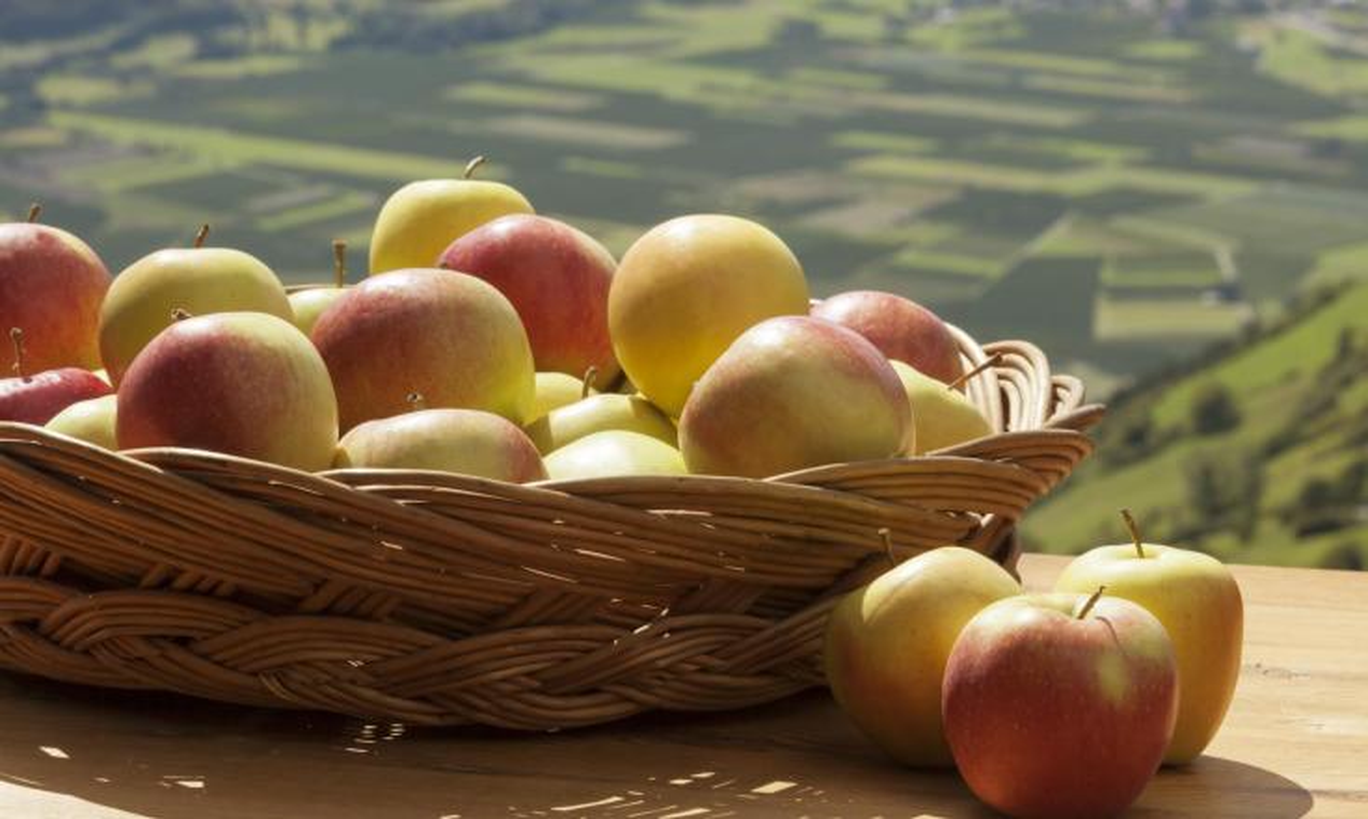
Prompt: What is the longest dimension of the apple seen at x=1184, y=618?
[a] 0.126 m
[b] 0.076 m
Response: b

